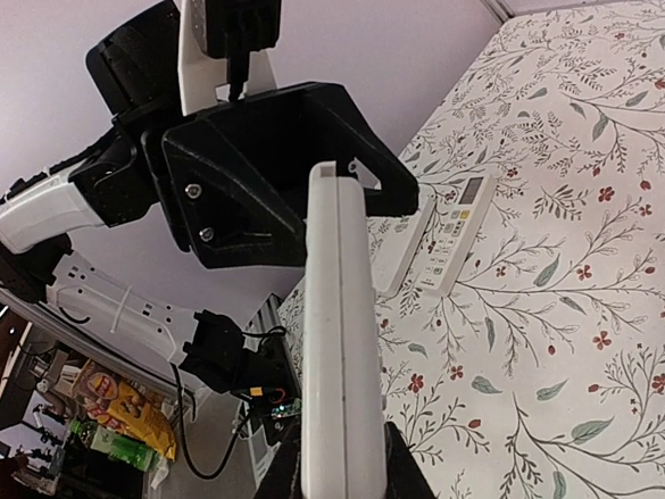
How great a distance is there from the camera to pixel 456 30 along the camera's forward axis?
2.084 ft

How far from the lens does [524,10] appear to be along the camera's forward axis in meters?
0.582

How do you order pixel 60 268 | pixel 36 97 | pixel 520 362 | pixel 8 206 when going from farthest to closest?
pixel 36 97 > pixel 60 268 > pixel 8 206 > pixel 520 362

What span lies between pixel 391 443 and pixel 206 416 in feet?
2.257

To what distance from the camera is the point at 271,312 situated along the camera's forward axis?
69.3 centimetres

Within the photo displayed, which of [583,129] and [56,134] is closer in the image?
[583,129]

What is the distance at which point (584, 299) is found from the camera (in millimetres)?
257

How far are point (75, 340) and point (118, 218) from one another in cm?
52.3

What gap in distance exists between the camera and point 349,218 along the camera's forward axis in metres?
0.101

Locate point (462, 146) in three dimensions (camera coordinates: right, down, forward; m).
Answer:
(0.179, -0.143, 0.505)

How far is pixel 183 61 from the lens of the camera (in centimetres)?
15.6

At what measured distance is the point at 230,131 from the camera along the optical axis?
16.5 centimetres

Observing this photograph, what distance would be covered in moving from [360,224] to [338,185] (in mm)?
15

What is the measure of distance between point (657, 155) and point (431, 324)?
0.275 meters

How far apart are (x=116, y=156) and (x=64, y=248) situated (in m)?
0.246

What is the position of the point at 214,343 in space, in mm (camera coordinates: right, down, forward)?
(-148, 118, 463)

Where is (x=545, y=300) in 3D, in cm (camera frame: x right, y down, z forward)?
(17.6, 4.3, 28.8)

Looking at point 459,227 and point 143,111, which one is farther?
point 459,227

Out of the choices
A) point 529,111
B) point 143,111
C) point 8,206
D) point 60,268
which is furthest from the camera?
point 529,111

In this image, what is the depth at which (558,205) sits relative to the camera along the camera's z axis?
32.3cm

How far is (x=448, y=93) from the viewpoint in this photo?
24.30 inches

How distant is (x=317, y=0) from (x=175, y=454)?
890mm

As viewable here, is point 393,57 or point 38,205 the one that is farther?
point 393,57
